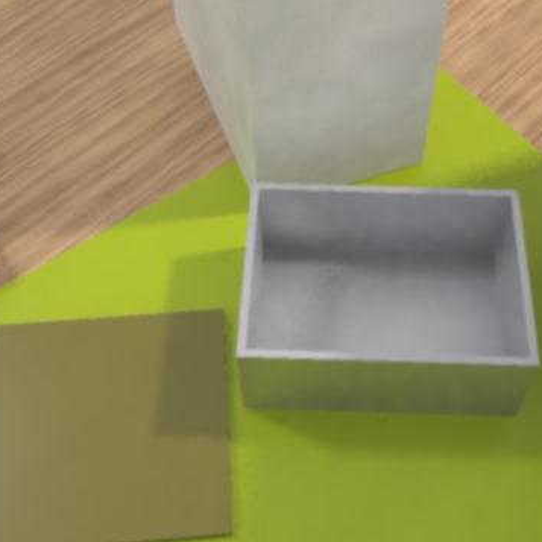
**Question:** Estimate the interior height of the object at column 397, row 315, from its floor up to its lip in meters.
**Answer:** 0.036

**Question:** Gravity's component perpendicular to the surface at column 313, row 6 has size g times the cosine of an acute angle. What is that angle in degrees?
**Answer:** 90

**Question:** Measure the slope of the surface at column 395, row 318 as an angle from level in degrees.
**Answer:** 0

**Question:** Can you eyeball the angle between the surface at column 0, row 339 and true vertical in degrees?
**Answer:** 90

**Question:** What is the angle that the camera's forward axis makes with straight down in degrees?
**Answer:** 34

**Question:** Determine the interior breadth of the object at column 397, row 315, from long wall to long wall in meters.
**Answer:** 0.066

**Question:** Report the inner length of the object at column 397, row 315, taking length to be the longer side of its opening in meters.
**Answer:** 0.091

